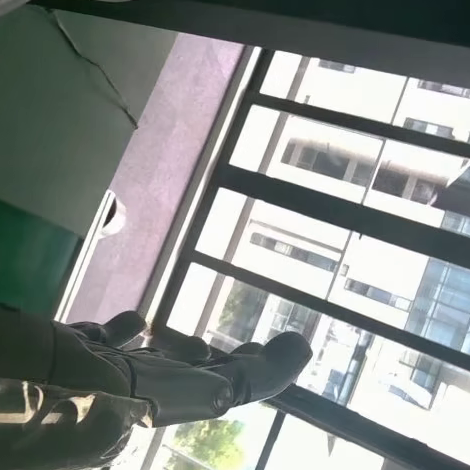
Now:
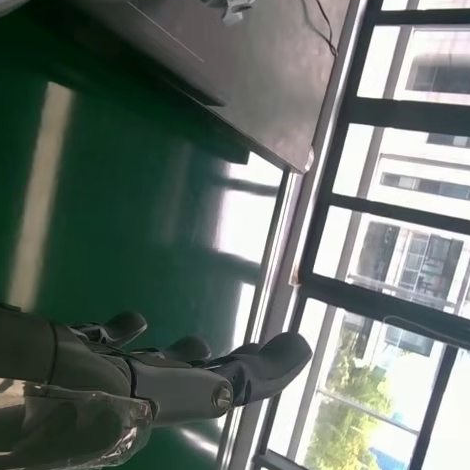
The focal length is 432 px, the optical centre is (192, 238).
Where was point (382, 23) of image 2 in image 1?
[260, 104]
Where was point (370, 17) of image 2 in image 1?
[249, 97]
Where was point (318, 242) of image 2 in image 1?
[175, 296]
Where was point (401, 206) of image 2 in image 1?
[259, 274]
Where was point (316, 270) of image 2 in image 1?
[170, 323]
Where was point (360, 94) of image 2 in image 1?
[232, 163]
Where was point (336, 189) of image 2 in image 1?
[199, 247]
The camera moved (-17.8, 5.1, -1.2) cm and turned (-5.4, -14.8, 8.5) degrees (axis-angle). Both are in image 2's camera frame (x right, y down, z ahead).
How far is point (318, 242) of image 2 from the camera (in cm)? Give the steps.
In image 1: (175, 296)
Lens distortion: small
Corrected for the turn = (175, 296) rotated by (5.4, 14.8, -8.5) degrees = (293, 249)
Shift in x = 293 - 318 = -25 px
Pixels from centre = 293 - 192 = 101 px
Depth = (focal length × move right - pixels from centre × move ahead) / shift = (432 × (-17.8) - 101 × (-1.2)) / (-25) = (-7689.6 - (-121.2)) / (-25) = -7568.4 / (-25) = 302.7 cm
